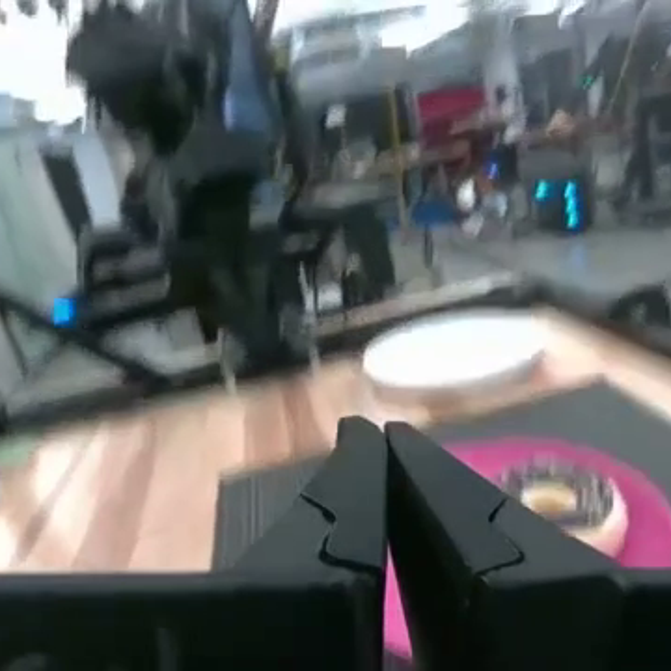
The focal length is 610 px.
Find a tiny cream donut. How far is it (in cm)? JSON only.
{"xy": [556, 487], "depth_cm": 35.8}
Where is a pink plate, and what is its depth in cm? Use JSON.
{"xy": [651, 550], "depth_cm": 31.4}
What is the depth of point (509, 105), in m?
3.666
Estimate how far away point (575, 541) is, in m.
0.065
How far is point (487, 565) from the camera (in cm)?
6.0
